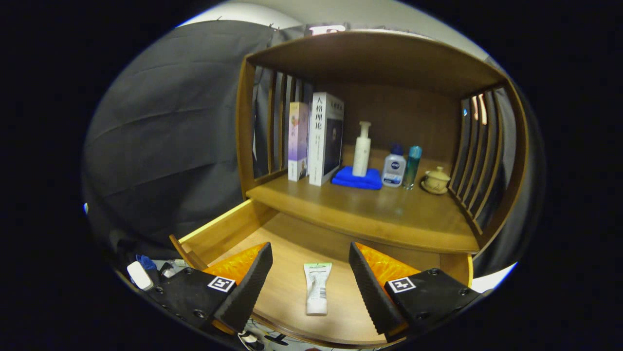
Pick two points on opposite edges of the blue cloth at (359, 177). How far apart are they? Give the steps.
Actual size ≈ 12.3 cm
Endpoints: (335, 175), (380, 179)
Size in the image = √((380 − 335)² + (179 − 175)²) = 45 px
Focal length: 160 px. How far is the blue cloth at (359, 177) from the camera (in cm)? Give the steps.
Depth = focal length × actual size / size in the image = 160 × 12.3 / 45 = 43.7 cm
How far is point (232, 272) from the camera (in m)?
0.079
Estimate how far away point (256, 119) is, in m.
0.804
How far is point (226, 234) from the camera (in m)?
0.290
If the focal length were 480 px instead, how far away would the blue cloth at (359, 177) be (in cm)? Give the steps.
Depth = focal length × actual size / size in the image = 480 × 12.3 / 45 = 131.2 cm
